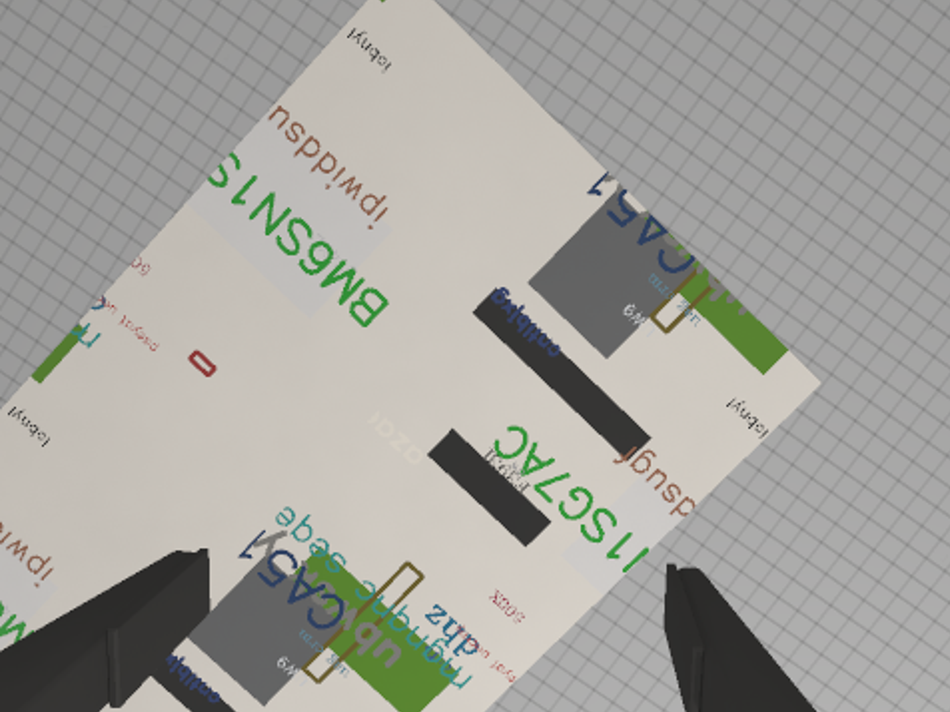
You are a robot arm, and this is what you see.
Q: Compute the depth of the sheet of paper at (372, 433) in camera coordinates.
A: 269 mm from the camera.
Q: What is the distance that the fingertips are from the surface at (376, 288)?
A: Something like 152 mm.
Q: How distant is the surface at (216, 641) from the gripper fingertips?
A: About 198 mm from the surface at (216, 641).
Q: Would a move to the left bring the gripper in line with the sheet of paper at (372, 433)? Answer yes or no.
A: yes
